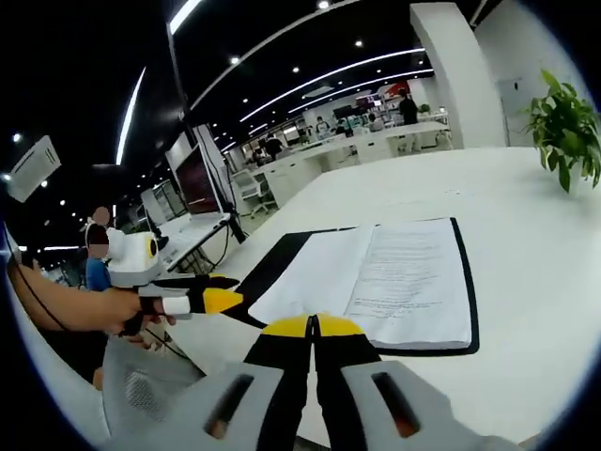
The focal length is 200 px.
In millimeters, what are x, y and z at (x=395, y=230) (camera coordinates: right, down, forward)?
(190, 0, 404)

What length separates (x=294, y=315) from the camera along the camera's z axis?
314 mm

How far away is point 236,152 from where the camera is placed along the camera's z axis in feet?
17.713

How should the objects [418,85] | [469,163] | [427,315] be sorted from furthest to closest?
1. [418,85]
2. [469,163]
3. [427,315]

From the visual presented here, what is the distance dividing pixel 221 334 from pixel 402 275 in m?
0.355

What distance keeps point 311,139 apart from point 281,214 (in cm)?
543.4

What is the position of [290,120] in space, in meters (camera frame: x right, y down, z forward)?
(-0.547, -3.344, 5.367)

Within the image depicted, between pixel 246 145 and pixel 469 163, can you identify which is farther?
pixel 246 145

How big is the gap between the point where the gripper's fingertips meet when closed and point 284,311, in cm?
22.8

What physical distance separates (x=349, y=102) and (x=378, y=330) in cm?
663.2

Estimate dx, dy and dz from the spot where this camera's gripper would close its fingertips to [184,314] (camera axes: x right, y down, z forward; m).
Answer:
(-0.147, 0.035, 0.056)

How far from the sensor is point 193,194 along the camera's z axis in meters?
0.659

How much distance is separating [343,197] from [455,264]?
51.9 centimetres

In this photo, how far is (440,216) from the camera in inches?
15.50

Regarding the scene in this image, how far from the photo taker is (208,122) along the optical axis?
4.291 metres

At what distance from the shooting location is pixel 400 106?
3389mm

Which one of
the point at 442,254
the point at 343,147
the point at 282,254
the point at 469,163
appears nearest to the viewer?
the point at 442,254

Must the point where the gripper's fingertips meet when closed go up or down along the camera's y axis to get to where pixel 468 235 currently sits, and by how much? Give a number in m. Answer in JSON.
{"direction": "up", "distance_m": 0.052}

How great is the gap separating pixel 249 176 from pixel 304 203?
8.844 feet

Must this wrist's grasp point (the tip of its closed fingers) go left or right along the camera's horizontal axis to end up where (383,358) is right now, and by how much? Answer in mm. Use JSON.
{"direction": "right", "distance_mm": 90}

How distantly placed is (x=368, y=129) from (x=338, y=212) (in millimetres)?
3057

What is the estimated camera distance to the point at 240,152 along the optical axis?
5.449 metres

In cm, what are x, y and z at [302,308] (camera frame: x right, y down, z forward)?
(-1.0, 13.4, 32.2)

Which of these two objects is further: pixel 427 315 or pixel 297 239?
pixel 297 239

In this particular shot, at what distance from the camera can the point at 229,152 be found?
5.293m

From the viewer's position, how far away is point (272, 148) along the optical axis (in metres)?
4.801

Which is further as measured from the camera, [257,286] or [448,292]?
[257,286]
